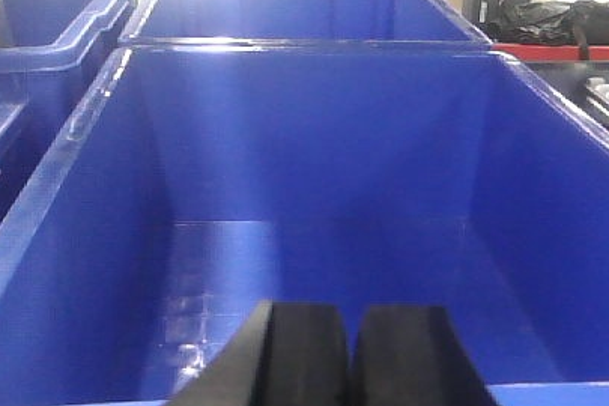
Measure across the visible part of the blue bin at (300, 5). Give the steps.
True span: about 34.6 cm
Opposite edges: (142, 4), (447, 6)
Span in pixels = sqrt((447 - 142)^2 + (6 - 4)^2) = 305 px
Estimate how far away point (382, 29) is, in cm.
112.2
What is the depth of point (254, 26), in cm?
109.9
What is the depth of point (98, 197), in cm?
48.1
